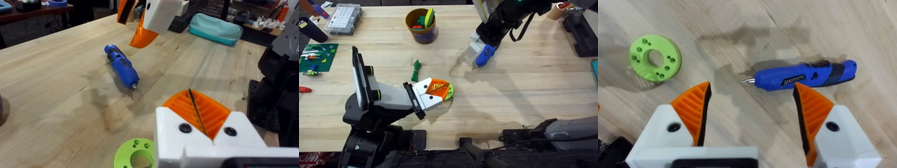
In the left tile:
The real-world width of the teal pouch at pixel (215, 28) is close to 10 cm.
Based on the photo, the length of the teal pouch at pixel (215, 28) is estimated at 24 cm.
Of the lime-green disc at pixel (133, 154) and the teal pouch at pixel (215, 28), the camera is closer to the lime-green disc.
